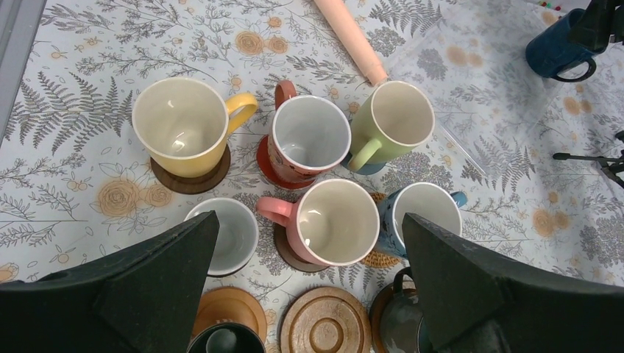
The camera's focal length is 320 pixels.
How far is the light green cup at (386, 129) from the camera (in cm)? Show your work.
Real span ≈ 8.0 cm
Endpoints: (372, 95), (398, 156)
Span in pixels = √((398 − 372)² + (156 − 95)²) = 66 px
Depth = focal length × real span ÷ span in pixels = 320 × 8.0 ÷ 66 = 38.8 cm
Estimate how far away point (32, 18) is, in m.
0.384
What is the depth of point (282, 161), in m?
0.312
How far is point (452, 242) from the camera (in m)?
0.102
